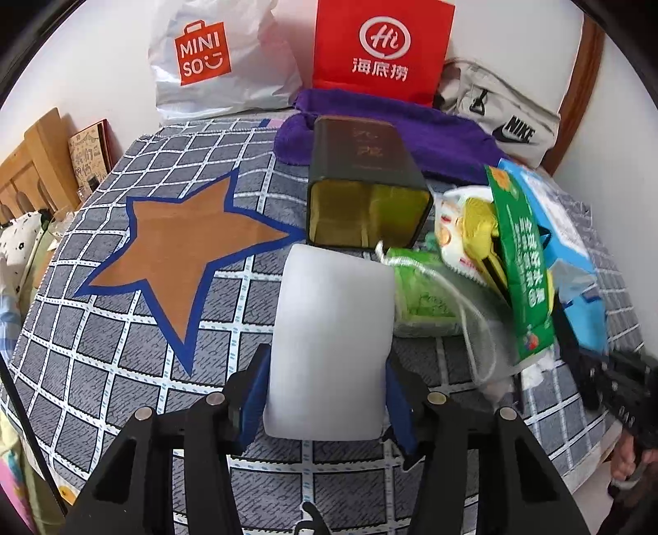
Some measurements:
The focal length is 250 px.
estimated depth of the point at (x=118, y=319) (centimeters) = 13.5
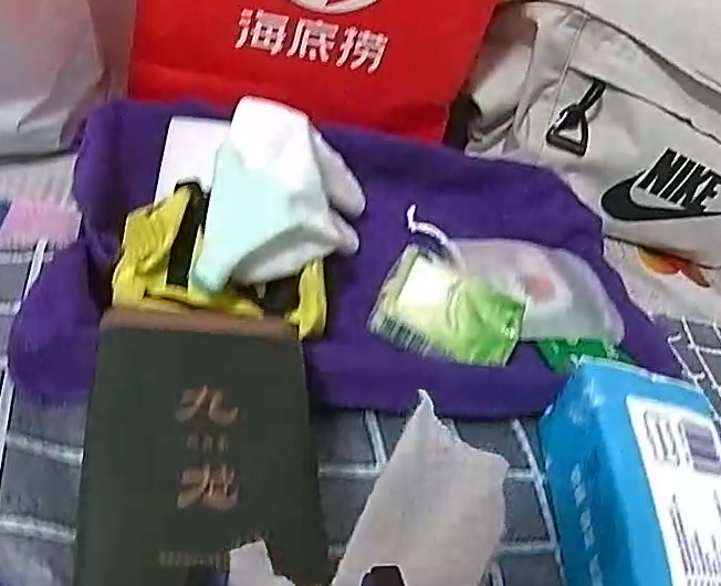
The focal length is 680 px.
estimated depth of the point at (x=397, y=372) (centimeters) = 30.8
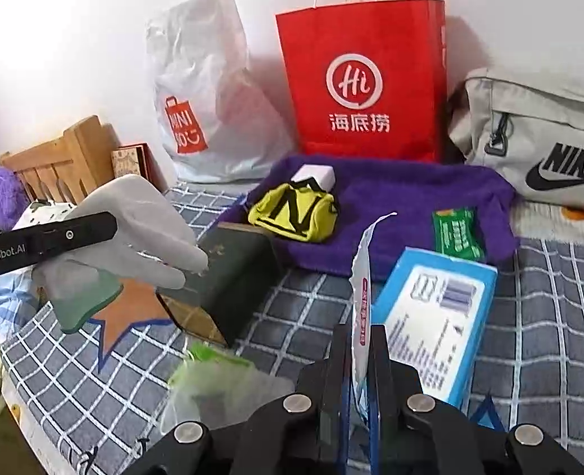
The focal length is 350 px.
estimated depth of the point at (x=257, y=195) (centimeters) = 49.7
